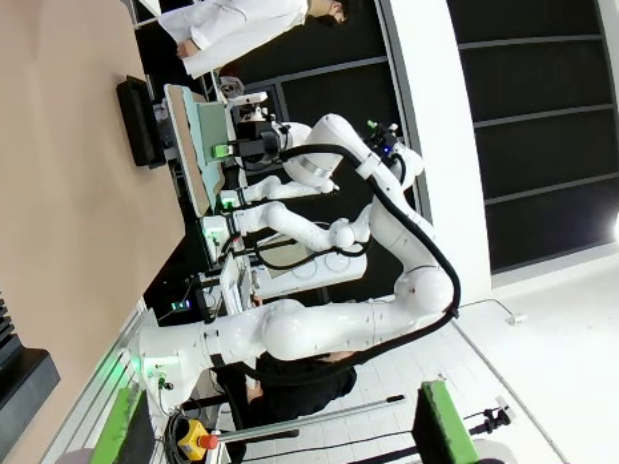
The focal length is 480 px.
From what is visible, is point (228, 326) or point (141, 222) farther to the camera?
point (228, 326)

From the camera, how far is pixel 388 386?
4.288 meters

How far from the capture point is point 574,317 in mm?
4458

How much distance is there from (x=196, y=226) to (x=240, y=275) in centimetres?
63.2

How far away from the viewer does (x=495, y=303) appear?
204.29 inches

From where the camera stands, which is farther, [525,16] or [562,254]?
[562,254]

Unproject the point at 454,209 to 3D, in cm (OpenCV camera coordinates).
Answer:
(156.6, -25.4, 505.9)

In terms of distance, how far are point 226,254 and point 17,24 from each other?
6.468 feet

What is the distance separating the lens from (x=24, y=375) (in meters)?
0.297

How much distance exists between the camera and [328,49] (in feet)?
15.801

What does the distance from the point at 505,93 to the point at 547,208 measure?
1494mm

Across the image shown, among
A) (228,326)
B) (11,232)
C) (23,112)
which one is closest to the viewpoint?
(11,232)

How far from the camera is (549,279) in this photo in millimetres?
5348

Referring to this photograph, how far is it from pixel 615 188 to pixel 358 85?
3648mm

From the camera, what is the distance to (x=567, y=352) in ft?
12.932

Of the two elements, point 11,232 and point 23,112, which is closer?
point 11,232

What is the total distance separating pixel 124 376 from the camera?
901 mm

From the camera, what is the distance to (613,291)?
465.0 centimetres

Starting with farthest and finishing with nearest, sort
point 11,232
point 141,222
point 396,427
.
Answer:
point 396,427, point 141,222, point 11,232

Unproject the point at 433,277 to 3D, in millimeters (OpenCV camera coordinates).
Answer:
(268, 96, 1018)

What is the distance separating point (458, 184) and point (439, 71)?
3.969 ft

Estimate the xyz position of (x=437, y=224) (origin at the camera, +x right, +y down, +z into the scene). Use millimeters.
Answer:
(1374, -94, 5074)

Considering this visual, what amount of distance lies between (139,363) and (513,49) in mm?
5283
